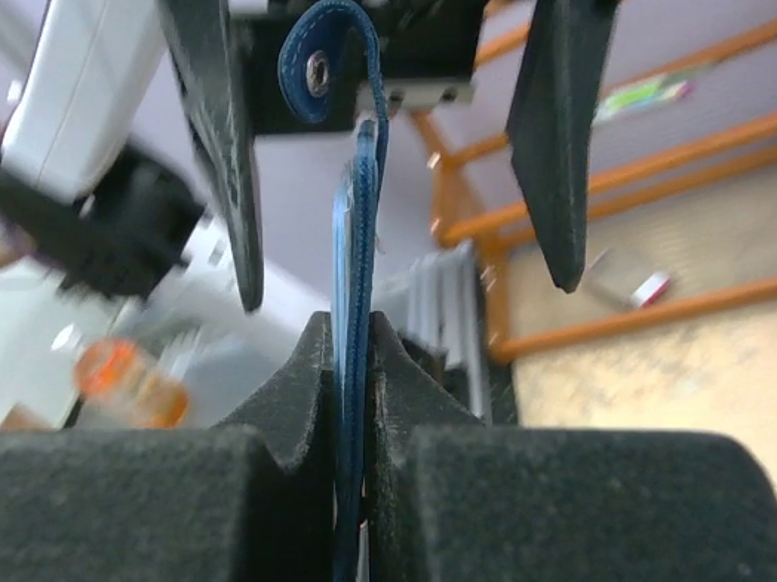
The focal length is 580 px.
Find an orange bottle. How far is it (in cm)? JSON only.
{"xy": [117, 376], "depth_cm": 78.8}
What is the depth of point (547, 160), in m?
0.172
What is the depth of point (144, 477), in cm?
3.3
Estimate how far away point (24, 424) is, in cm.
264.5
